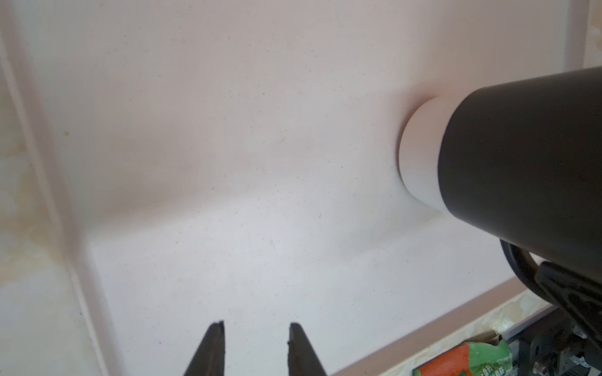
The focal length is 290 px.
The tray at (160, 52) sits 12.3 cm from the camera.
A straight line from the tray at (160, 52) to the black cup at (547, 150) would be 16.4 cm long.
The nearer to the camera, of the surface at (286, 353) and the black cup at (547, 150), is the black cup at (547, 150).
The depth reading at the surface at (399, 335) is 24.3 cm.
